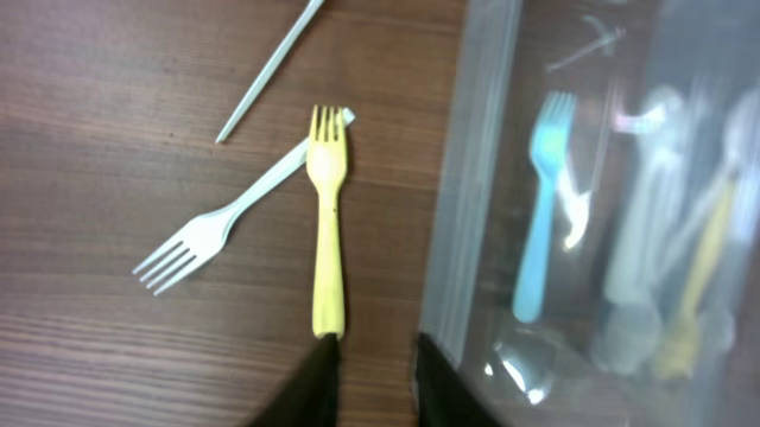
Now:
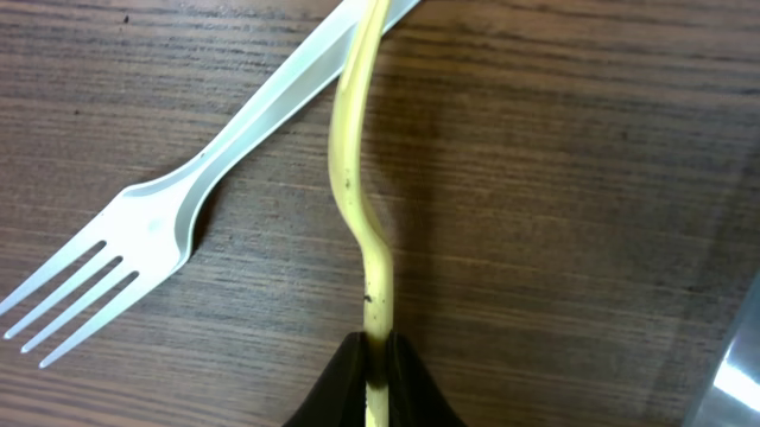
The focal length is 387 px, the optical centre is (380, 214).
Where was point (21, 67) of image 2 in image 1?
[159, 167]
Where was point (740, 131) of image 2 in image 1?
[429, 196]
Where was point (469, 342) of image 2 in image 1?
[346, 284]
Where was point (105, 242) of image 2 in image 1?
[182, 241]
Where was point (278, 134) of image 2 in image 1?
[268, 195]
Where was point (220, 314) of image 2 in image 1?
[230, 278]
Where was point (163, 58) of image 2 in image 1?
[223, 166]
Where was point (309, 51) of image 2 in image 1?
[283, 166]
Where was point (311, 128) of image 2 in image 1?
[281, 193]
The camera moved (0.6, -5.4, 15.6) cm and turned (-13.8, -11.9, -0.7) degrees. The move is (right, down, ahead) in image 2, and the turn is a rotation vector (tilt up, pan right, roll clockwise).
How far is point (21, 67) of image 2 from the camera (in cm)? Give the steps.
In image 1: (159, 167)
Lens distortion: small
Corrected for the turn = (159, 167) rotated by (13.8, 11.9, 0.7) degrees = (248, 74)
Disparity in x = 248 - 21 = 227 px
Pixels from centre = 248 - 380 = -132 px
Depth = (focal length · move right - pixels from centre · move ahead) / disparity = (387 · 0.6 - (-132) · 15.6) / 227 = (232.2 - (-2059.2)) / 227 = 2291.4 / 227 = 10.1 cm
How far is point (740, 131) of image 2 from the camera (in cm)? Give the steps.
In image 1: (429, 196)
Lens distortion: small
Corrected for the turn = (429, 196) rotated by (13.8, 11.9, 0.7) degrees = (519, 97)
Disparity in x = 519 - 740 = -221 px
Pixels from centre = 519 - 380 = 139 px
Depth = (focal length · move right - pixels from centre · move ahead) / disparity = (387 · 0.6 - 139 · 15.6) / (-221) = (232.2 - 2168.4) / (-221) = -1936.2 / (-221) = 8.8 cm
